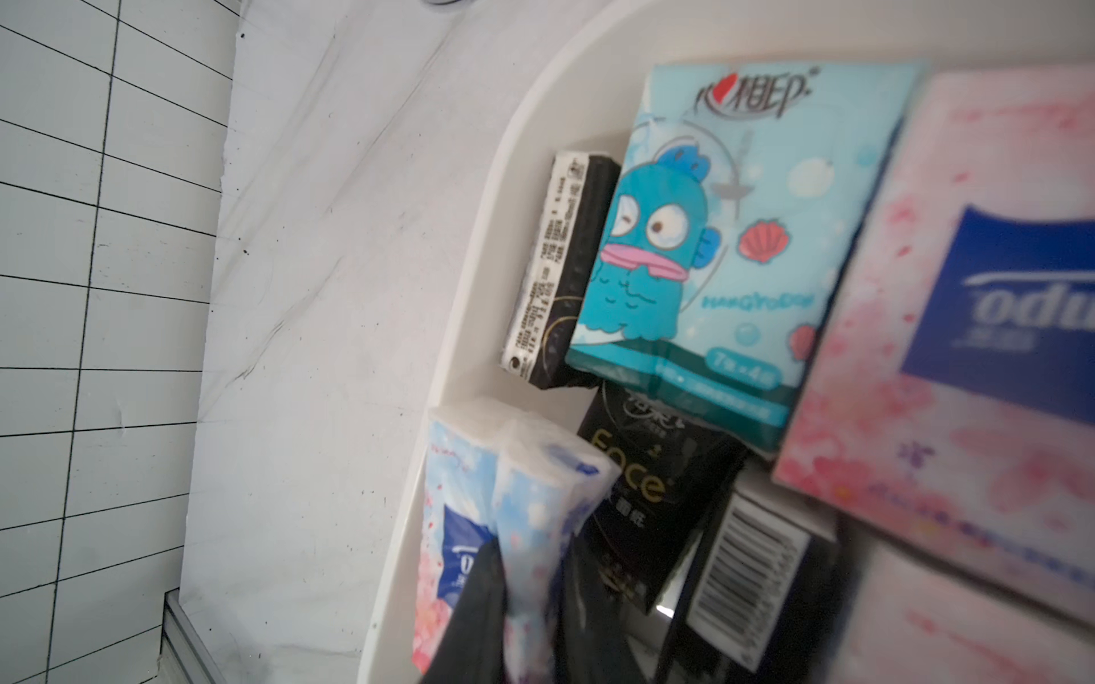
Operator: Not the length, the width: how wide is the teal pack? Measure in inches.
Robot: 1.9
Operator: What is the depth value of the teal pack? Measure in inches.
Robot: 3.2
